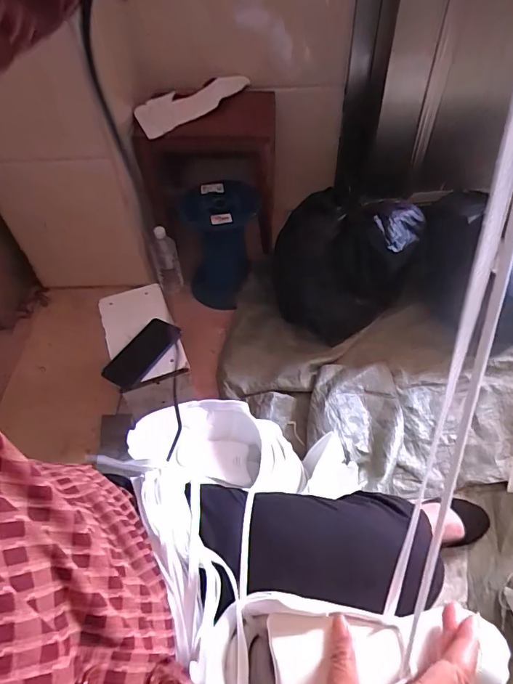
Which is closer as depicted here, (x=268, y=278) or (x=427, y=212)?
(x=268, y=278)

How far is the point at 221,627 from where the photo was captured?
35.6cm

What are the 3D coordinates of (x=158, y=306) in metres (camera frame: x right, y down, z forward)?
(-0.214, -0.079, 0.941)

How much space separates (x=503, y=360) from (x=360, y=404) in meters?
0.401

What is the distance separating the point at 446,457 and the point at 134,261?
0.911 m

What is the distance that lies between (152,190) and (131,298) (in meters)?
0.283

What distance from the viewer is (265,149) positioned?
3.330 ft

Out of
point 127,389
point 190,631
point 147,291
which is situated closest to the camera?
point 190,631

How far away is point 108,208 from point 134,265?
0.172 metres

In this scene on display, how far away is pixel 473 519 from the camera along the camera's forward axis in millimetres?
825

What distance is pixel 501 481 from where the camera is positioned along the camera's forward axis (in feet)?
2.875

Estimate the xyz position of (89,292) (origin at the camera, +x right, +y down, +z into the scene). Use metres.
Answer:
(-0.479, -0.140, 1.229)

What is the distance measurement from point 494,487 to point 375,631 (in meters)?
0.666

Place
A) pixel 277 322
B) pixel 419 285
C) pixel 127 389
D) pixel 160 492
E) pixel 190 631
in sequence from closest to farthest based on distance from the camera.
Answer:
pixel 190 631 < pixel 160 492 < pixel 127 389 < pixel 277 322 < pixel 419 285

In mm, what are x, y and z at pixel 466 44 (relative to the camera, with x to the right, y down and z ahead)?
(496, -704, 1016)

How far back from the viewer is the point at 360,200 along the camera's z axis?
3.155ft

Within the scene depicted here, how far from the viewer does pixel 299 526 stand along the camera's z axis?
42.7 cm

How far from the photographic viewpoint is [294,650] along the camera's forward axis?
32.9 cm

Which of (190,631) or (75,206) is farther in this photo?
(75,206)

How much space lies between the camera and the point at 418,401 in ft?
3.306

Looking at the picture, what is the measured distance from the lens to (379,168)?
1.238 m

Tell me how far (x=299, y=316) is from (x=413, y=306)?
40.6 centimetres

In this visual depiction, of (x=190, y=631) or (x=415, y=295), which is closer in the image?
(x=190, y=631)
